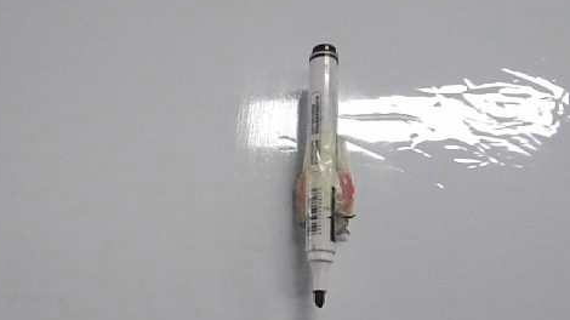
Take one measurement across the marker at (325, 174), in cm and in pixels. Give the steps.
True size ≈ 13.3 cm
Edges: (325, 44), (325, 302)
Size in pixels = 302 - 44 = 258 px
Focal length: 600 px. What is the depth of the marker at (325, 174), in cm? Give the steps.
Depth = focal length · true size / size in pixels = 600 · 13.3 / 258 = 30.9 cm
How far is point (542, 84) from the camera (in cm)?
33.8
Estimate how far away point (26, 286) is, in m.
0.296
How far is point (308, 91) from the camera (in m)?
0.333
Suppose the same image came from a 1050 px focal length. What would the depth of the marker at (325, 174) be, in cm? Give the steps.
Depth = focal length · true size / size in pixels = 1050 · 13.3 / 258 = 54.1 cm
